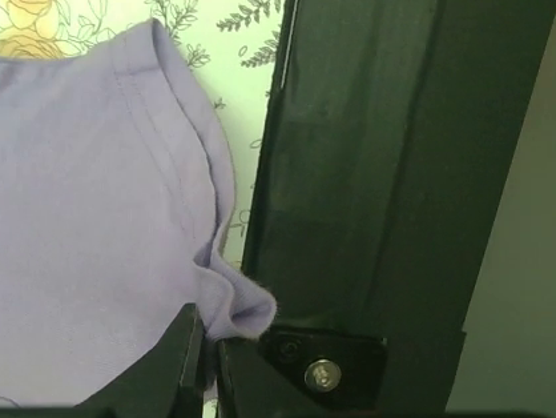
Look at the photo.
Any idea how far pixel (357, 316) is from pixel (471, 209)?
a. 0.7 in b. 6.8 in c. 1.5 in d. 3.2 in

d

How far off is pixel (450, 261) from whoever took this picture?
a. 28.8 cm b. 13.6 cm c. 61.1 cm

a

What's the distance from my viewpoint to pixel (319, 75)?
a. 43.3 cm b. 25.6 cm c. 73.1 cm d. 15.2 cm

b

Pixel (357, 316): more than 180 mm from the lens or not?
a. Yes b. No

a

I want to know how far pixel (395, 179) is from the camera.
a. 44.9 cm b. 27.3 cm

b

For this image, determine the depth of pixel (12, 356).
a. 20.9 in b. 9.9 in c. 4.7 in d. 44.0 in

b

